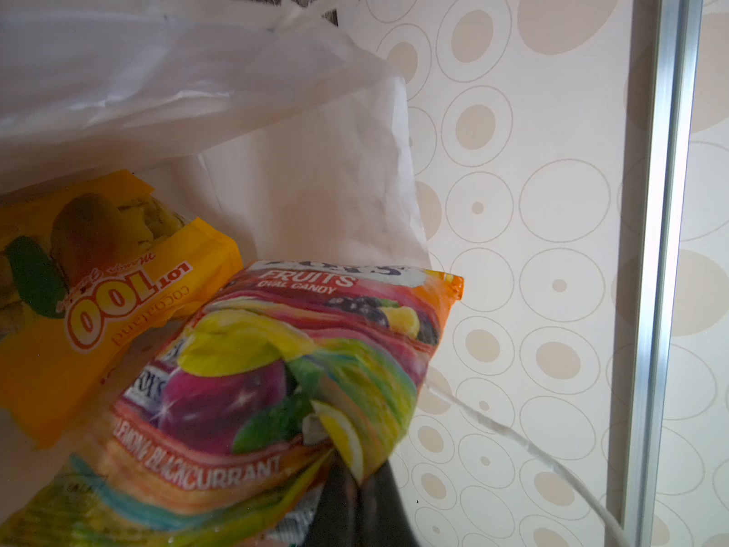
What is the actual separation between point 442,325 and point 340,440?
6.8cm

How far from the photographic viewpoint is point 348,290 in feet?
0.40

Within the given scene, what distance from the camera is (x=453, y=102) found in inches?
18.35

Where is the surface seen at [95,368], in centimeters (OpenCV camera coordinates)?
(-13.5, 4.5, 15.2)

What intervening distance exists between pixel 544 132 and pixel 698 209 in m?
0.18

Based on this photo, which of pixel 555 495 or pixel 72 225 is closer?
pixel 72 225

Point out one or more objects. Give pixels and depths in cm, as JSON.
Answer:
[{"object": "yellow packet", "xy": [64, 303], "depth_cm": 16.2}]

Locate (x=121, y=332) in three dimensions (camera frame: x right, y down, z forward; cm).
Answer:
(-12.8, 2.9, 16.0)

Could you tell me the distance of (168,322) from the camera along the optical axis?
179 millimetres

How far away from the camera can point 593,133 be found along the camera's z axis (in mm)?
383

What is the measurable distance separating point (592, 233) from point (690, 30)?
205 mm

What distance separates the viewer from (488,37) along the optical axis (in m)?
0.42

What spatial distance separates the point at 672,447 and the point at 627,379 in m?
0.10

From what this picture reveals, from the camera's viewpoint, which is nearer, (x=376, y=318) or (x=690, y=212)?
(x=376, y=318)

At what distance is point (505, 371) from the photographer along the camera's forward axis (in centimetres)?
52.7

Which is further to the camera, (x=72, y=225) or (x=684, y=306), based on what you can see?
(x=684, y=306)

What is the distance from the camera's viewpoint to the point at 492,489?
59.8 cm

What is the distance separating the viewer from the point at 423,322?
4.66 inches
